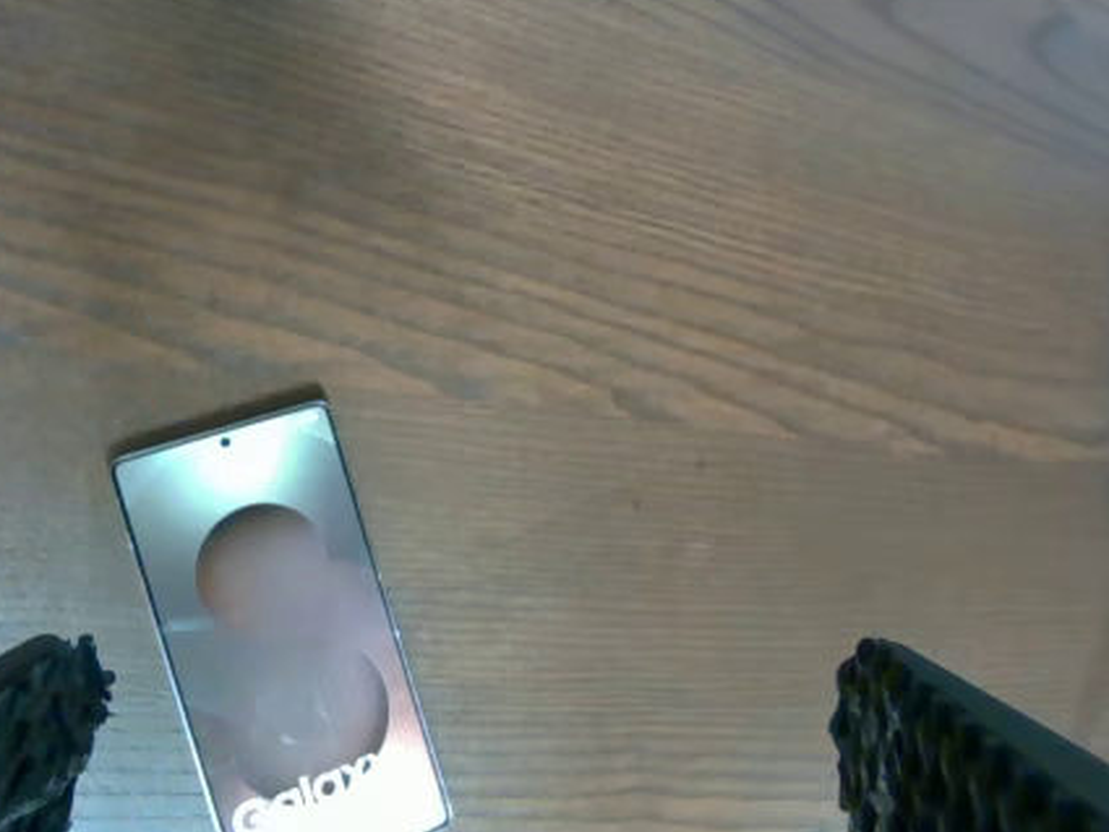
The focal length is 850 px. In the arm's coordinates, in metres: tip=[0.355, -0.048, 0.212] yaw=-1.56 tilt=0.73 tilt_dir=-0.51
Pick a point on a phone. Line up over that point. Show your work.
Phone: pixel (246, 533)
Where the gripper would land: (212, 578)
Error right in the image ≈ 0.010 m
Error up in the image ≈ 0.015 m
Image right, in the arm's axes = (cos(yaw), sin(yaw)) = (cos(-1.56), sin(-1.56)) = (0.011, -1.000)
Image up, in the arm's axes = (-sin(yaw), cos(yaw)) = (1.000, 0.011)
Move = error right × image right + error up × image up = 0.010 × (0.011, -1.000) + 0.015 × (1.000, 0.011) = (0.015, -0.010) m
Target = tip + move = (0.355, -0.048) + (0.015, -0.010) = (0.370, -0.058) m
Length of the move = √(0.015² + (-0.010)²) = 0.018 m
Already lined up (within 0.02 m)? 0.018 < 0.02, so yes
